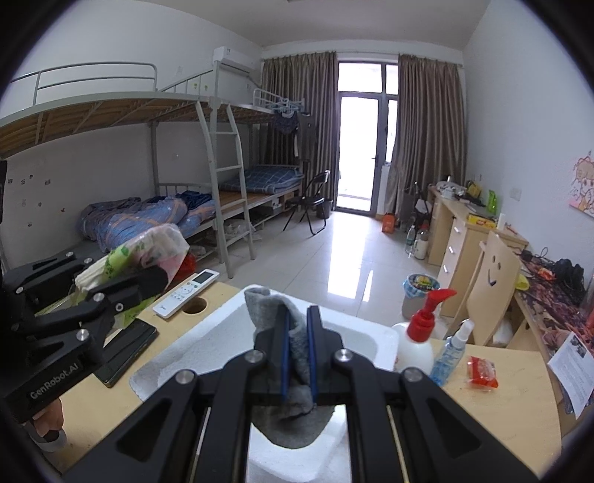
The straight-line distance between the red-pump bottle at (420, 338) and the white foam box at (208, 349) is 0.204 m.
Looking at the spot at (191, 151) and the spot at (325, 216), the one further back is the spot at (325, 216).
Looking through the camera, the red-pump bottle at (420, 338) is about 0.192 m away.
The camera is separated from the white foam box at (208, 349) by 0.185 m.
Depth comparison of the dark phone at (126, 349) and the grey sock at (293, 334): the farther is the dark phone.
